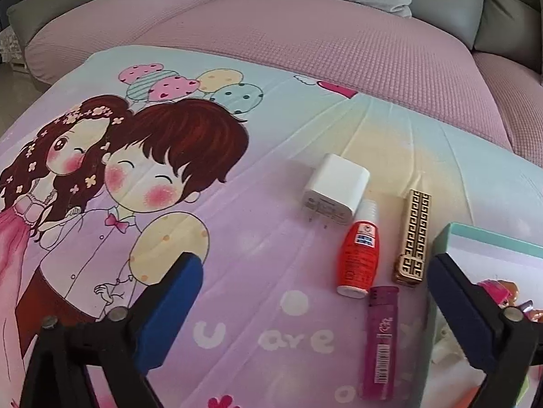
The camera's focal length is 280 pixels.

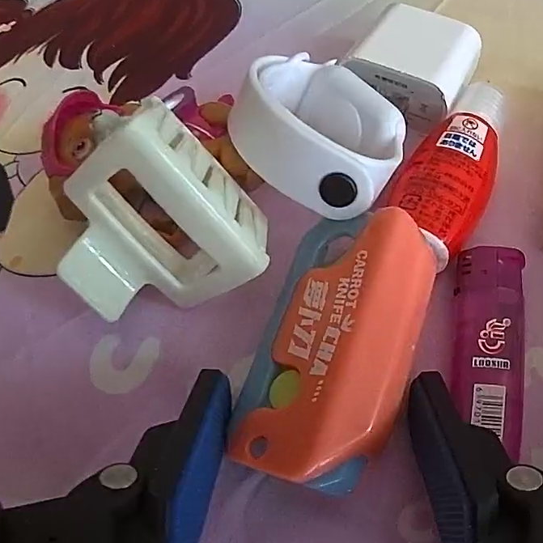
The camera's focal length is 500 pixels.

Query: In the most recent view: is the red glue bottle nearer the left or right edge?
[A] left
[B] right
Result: B
